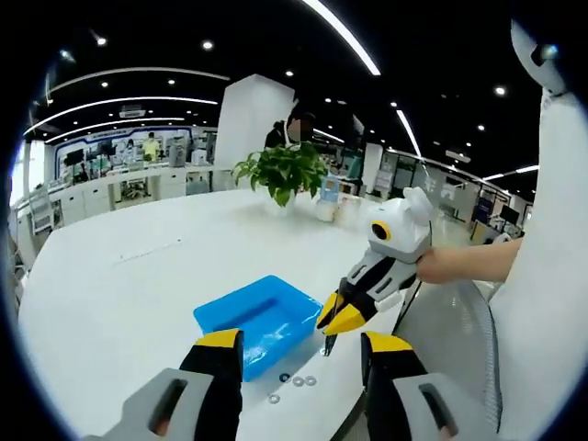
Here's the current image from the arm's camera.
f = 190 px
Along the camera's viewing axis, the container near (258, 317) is 31.0 cm out.
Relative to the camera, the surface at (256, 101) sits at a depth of 242.9 cm.
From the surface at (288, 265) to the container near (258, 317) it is 19.9 cm.
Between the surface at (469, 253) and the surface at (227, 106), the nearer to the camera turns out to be the surface at (469, 253).
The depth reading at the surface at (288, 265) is 49.3 cm.
